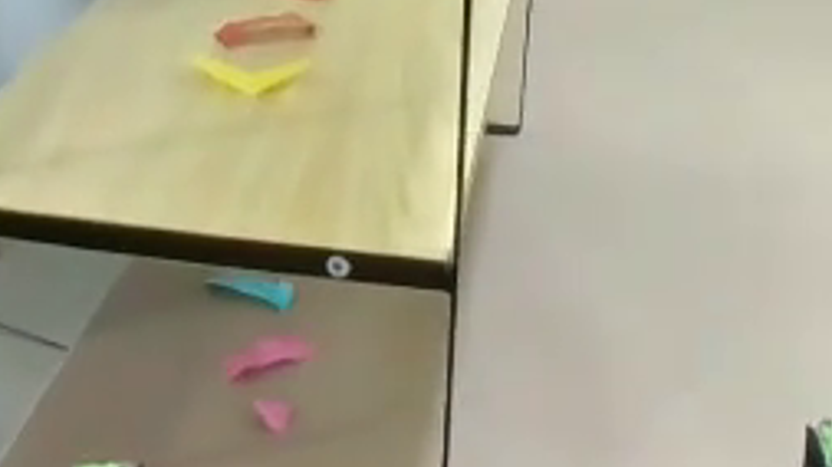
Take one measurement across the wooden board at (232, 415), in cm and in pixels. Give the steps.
Actual size: about 19.0 cm
Edges: (45, 395), (440, 438)
Size in pixels = sqrt((440 - 45)^2 + (438 - 395)^2) = 397 px
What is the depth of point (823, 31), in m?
0.97
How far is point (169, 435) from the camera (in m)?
0.53
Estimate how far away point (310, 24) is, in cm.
53.4
